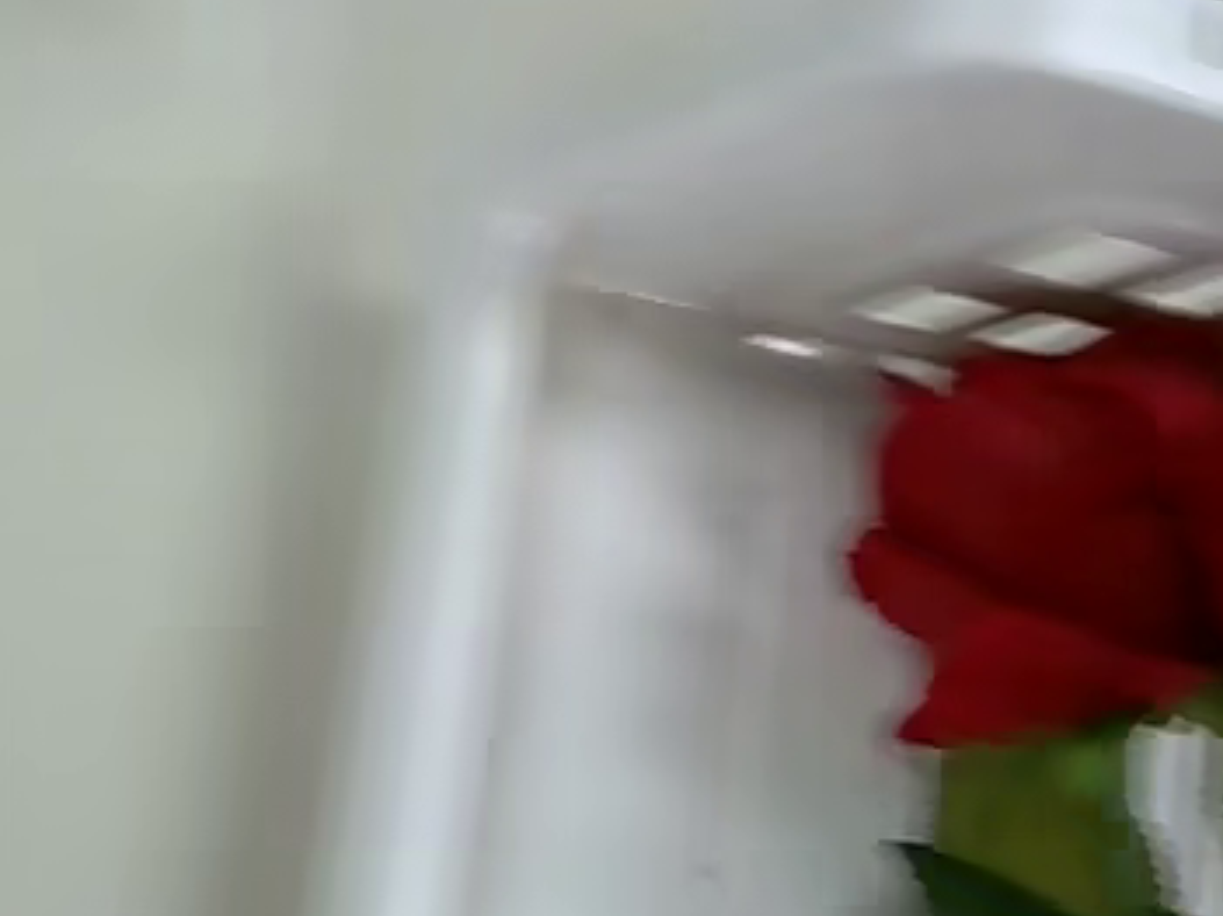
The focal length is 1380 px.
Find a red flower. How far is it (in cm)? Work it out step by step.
Position in the image: (1040, 548)
Edge pixels: (1031, 359), (1105, 714)
Size in the image = √((1105 - 1031)² + (714 - 359)²) = 363 px
True size ≈ 6.2 cm
Distance from the camera = focal length × true size / size in the image = 1380 × 6.2 / 363 = 23.6 cm
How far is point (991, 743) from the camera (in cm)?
25.0
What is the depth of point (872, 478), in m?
0.272
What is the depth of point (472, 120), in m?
0.265
